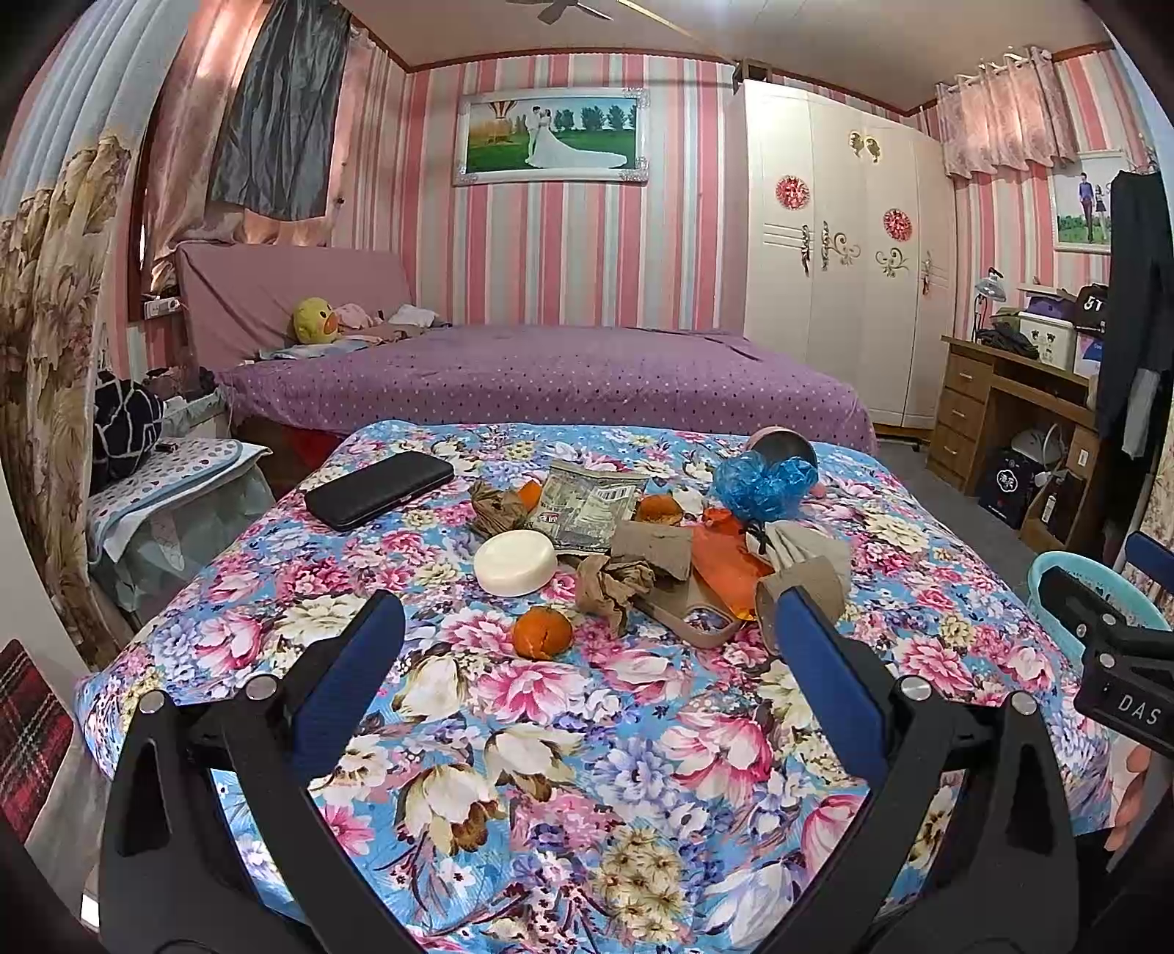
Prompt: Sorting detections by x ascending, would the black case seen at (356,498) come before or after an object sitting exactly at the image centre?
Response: Before

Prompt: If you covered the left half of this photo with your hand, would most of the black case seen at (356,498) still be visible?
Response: No

